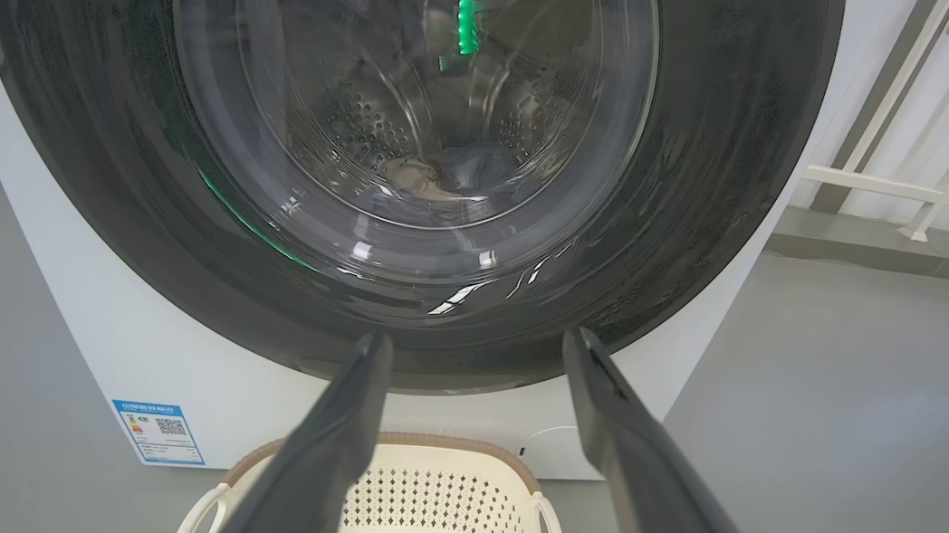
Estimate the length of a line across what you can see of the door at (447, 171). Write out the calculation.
Actual span ≈ 43.3 cm
Edges: (51, 171), (791, 171)
Span in the image = 791 - 51 = 740 px
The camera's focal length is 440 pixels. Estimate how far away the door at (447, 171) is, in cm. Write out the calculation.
Depth = focal length * actual span / span in the image = 440 * 43.3 / 740 = 25.7 cm
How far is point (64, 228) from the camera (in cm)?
27.9
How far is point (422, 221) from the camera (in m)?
0.347
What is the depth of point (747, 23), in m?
0.228
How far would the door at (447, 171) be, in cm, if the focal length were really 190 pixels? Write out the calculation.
Depth = focal length * actual span / span in the image = 190 * 43.3 / 740 = 11.1 cm
